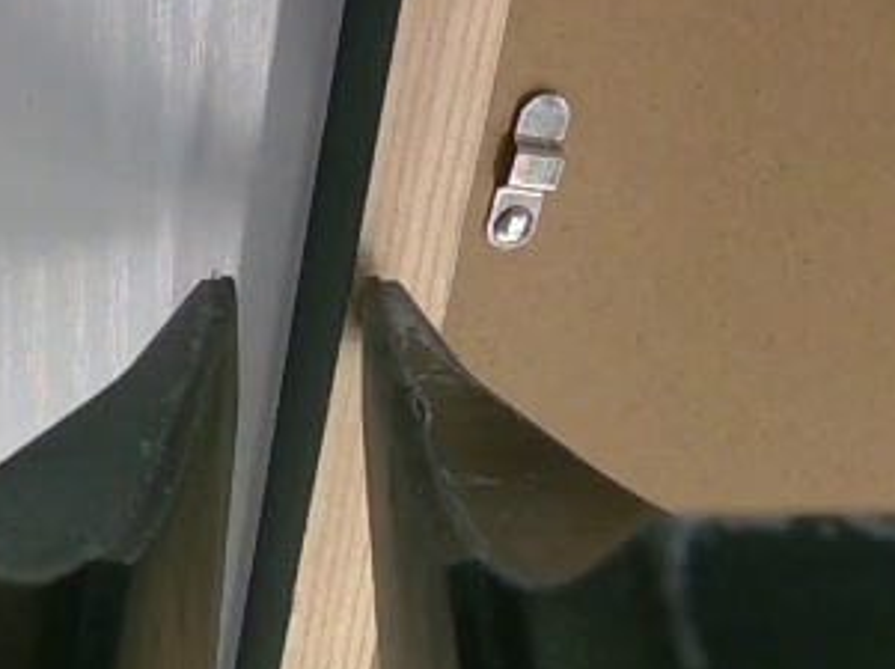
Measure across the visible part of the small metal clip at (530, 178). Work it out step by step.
Real size ~ 2.2 cm
Opposite edges: (510, 248), (555, 94)
Size in the image = sqrt((555 - 510)**2 + (248 - 94)**2) = 160 px
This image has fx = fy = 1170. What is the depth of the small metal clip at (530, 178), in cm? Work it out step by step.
Depth = focal length * real size / size in the image = 1170 * 2.2 / 160 = 16.1 cm
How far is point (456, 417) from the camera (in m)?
0.10
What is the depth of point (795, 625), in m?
0.03
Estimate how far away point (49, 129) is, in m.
0.14
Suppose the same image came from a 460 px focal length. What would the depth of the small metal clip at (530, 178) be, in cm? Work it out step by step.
Depth = focal length * real size / size in the image = 460 * 2.2 / 160 = 6.3 cm
